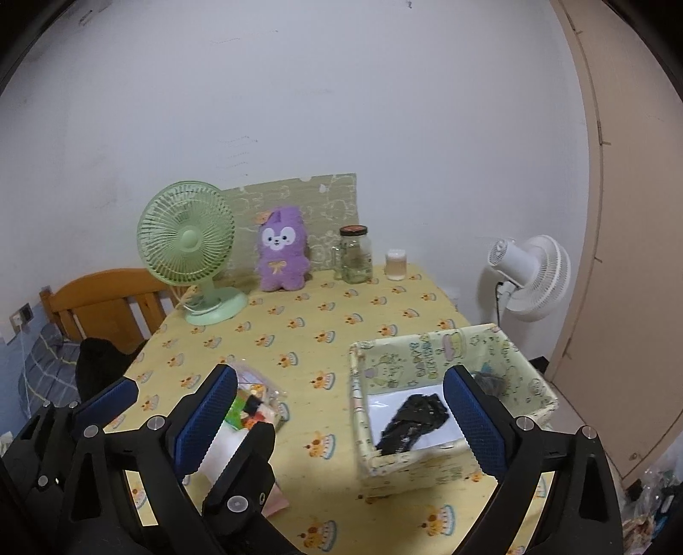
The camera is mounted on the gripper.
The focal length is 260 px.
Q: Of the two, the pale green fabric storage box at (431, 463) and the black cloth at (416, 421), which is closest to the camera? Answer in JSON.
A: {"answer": "pale green fabric storage box"}
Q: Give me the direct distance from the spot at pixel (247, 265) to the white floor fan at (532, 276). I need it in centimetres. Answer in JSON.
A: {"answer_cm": 87.5}
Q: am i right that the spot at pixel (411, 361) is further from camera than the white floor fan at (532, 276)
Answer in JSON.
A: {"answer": false}
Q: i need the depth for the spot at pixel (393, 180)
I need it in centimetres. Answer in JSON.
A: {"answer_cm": 69.9}
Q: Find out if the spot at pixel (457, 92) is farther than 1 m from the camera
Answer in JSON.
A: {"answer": false}
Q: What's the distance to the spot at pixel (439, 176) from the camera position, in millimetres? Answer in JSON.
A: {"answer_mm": 700}
